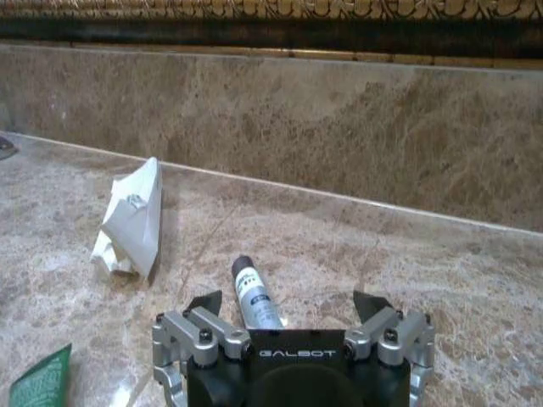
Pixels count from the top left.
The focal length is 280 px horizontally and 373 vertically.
The tiny white bottle at pixel (x=253, y=297) is at a depth of 0.218 m.
The depth at the spot at pixel (x=321, y=163) is 0.349 m.
The spot at pixel (x=86, y=186) appears at a camera distance of 0.389 m.
The spot at pixel (x=120, y=36) sits 0.381 m from the camera.
With the spot at pixel (x=346, y=51) set to zero depth, the spot at pixel (x=119, y=30) sits at 0.079 m.
The distance between the lens and the spot at pixel (x=415, y=322) is 0.141 m.
The tiny white bottle at pixel (x=253, y=297) and the spot at pixel (x=363, y=247) are 0.132 m apart.
